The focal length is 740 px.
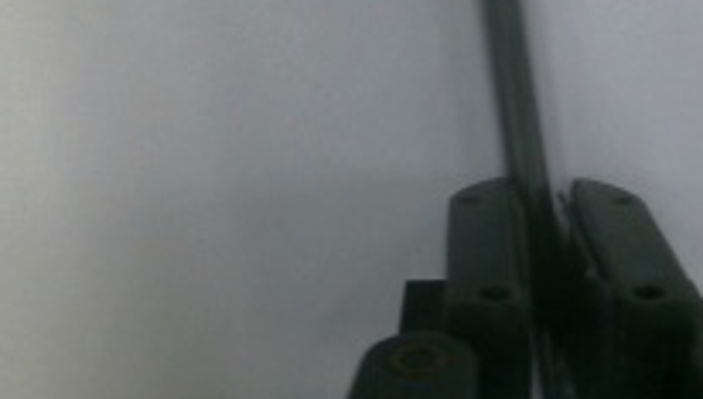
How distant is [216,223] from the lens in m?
0.116

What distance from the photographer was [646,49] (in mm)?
100

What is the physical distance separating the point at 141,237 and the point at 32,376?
0.030 m

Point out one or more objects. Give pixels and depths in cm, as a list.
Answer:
- rod (503,11): 10.2 cm

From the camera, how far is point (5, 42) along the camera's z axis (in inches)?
4.64

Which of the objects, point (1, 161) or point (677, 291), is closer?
point (677, 291)

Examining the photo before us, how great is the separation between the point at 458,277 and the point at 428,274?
35mm

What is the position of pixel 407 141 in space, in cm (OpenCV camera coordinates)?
(0.9, -0.8, 10.8)

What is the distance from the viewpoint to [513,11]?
0.102 meters

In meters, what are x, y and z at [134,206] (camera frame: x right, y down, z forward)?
(-0.032, 0.001, 0.118)

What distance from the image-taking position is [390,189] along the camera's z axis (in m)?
0.110

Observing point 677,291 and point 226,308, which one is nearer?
point 677,291

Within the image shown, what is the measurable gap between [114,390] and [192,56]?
0.176 ft

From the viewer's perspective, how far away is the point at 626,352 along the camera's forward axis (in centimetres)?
7.0

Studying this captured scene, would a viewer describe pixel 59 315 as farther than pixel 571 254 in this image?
Yes

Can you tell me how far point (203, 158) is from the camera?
0.376 feet

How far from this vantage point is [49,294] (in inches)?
4.83
